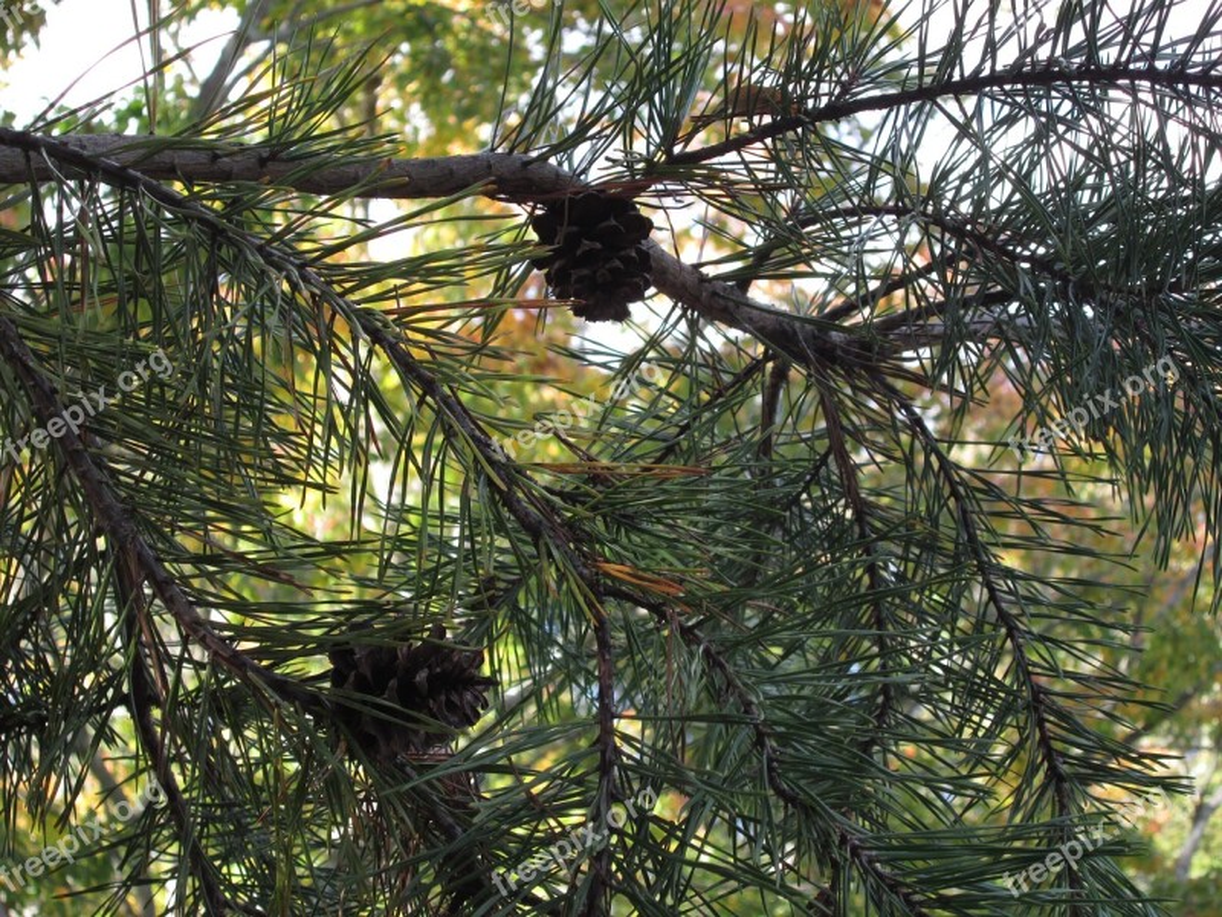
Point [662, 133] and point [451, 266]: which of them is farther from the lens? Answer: point [662, 133]
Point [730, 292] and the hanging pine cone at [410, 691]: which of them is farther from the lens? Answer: point [730, 292]
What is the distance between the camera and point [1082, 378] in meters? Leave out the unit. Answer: 0.646
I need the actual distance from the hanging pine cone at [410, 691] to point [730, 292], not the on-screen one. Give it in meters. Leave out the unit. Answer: 0.220
